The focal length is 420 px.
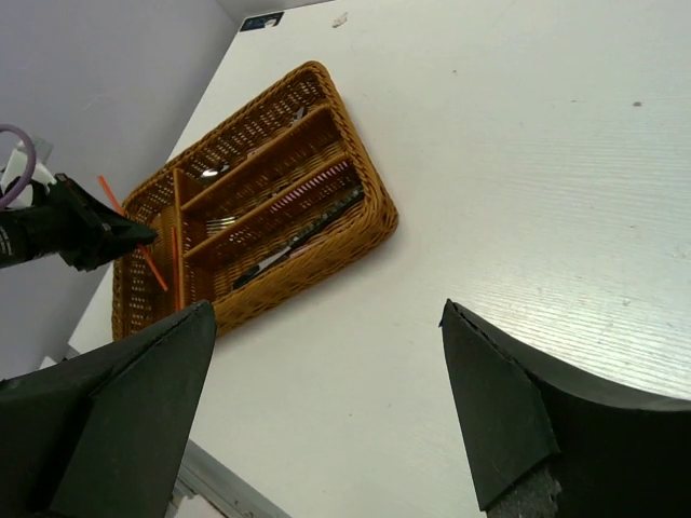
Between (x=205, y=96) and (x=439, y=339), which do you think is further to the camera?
(x=205, y=96)

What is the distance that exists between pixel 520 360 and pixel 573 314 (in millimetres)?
301

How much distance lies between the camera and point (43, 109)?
2.120ft

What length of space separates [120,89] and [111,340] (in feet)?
1.410

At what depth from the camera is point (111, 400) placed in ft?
0.277

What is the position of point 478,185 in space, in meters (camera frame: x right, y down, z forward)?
(0.140, -0.085, 0.444)

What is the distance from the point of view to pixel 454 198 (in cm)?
45.3

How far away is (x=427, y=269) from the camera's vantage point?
1.427ft

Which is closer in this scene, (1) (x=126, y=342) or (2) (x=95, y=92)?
(1) (x=126, y=342)

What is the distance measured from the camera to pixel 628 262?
347 millimetres

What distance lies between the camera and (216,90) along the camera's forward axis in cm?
79.2

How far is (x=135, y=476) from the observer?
0.094 meters

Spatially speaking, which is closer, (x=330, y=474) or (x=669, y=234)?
(x=669, y=234)

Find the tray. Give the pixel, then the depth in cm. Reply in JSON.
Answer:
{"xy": [377, 212], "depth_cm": 42.6}

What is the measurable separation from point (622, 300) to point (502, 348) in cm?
30.2

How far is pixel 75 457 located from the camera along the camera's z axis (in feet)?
0.241

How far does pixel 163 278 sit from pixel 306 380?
305mm

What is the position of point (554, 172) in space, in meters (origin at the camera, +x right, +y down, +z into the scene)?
(0.203, -0.091, 0.409)
